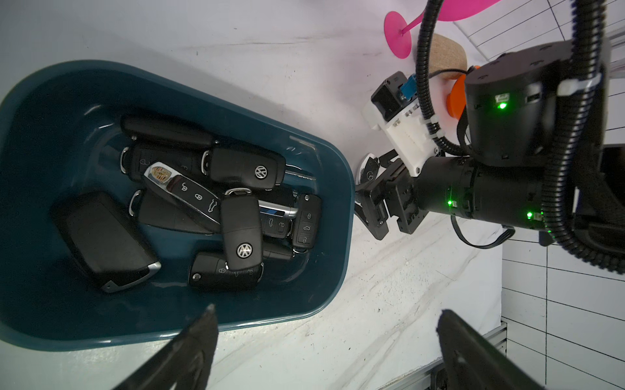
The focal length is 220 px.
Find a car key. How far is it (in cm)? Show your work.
Pixel: (309, 202)
Edge pixels: (301, 248), (311, 194)
Size in the image = √((311 − 301)² + (248 − 194)²) = 55 px
Actual size ≈ 6.2 cm
Depth = focal length × actual size ÷ size in the image = 220 × 6.2 ÷ 55 = 24.8 cm
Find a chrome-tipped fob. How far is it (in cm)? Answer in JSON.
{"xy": [166, 182], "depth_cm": 17.3}
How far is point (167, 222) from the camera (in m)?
0.187
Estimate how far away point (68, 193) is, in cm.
16.2
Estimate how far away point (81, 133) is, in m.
0.164
